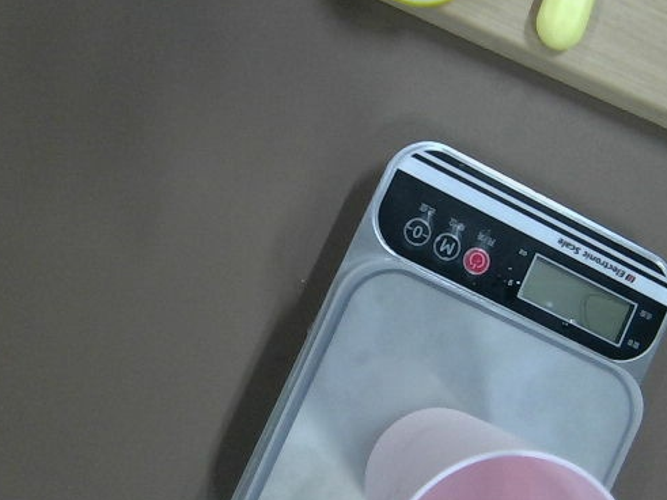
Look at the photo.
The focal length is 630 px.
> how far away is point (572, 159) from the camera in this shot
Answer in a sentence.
From where the picture was taken, point (572, 159) is about 12 inches away.
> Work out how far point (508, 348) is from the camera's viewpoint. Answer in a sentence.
The range from the camera to point (508, 348) is 10 inches.
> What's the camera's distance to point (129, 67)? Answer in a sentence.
The photo places point (129, 67) at a depth of 11 inches.
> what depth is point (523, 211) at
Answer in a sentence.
The range from the camera to point (523, 211) is 11 inches.
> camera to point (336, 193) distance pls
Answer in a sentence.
In this image, the depth of point (336, 193) is roughly 11 inches.
